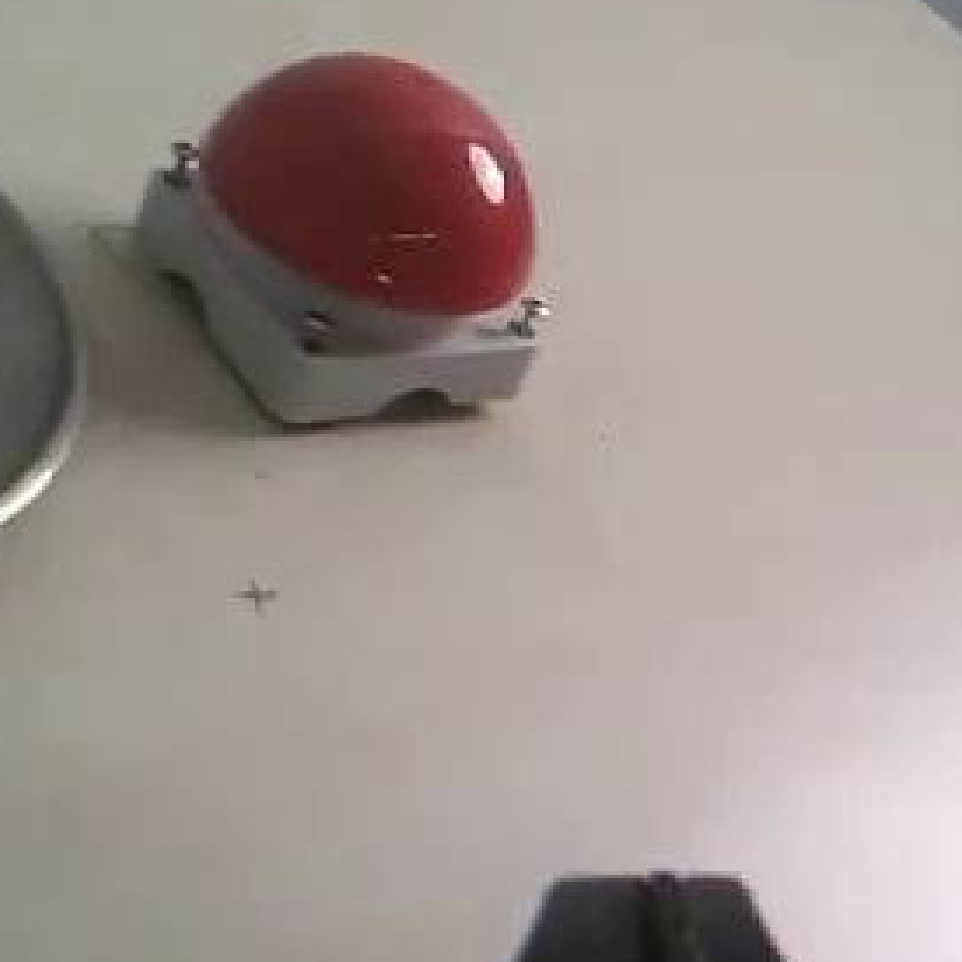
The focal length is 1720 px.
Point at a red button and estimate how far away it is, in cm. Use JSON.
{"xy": [355, 166], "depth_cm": 42.7}
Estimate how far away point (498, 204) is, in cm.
44.7
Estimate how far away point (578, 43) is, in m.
0.731
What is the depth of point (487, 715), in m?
0.397
